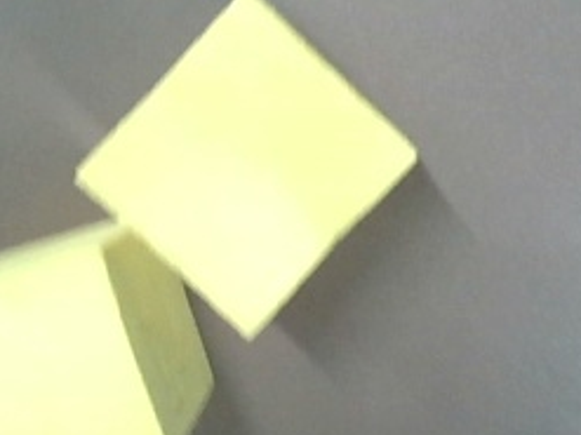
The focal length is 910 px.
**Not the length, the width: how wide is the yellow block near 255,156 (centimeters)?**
5.9

